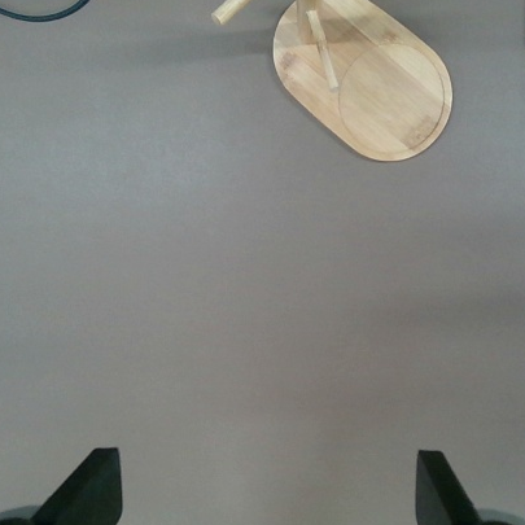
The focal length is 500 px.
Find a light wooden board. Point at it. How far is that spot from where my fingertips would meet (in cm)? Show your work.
Where the fingertips would meet: at (268, 479), depth ≈ 16.4 cm
Light wooden board: at (389, 109), depth ≈ 57.0 cm
Ahead = object depth - fingertip depth = 57.0 - 16.4 = 40.6 cm
Right of the fingertips ≈ 11.2 cm
Down from the fingertips ≈ -26.7 cm
Total distance = √(ahead² + right² + down²) = √(40.6² + 11.2² + (-26.7)²) = 49.9 cm
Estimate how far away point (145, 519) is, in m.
0.691
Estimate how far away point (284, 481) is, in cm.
67.6
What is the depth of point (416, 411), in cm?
65.2
